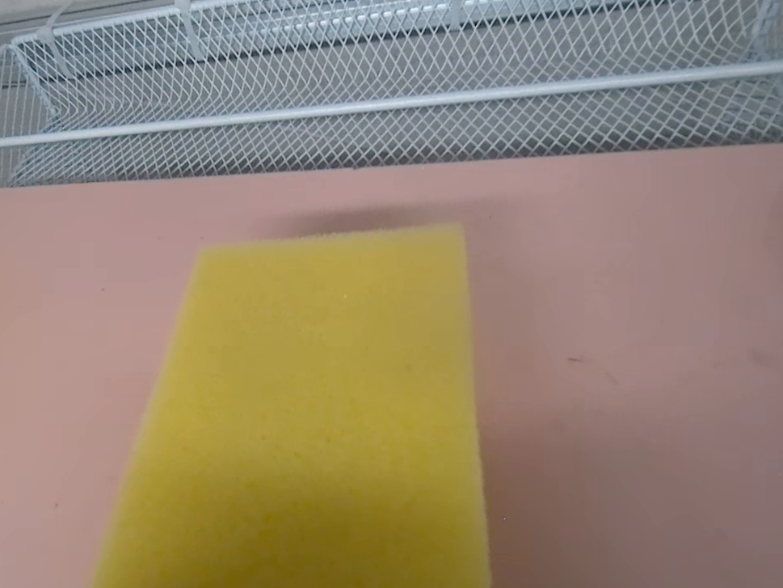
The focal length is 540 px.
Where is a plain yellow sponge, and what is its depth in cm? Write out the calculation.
Location: (299, 469)
Opposite edges: (118, 498), (482, 476)
Size in the image = √((482 - 118)² + (498 - 476)²) = 365 px
Actual size ≈ 6.6 cm
Distance from the camera = focal length · actual size / size in the image = 540 · 6.6 / 365 = 9.8 cm
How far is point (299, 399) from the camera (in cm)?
10.8
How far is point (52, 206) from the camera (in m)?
0.23
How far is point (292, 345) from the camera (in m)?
0.12
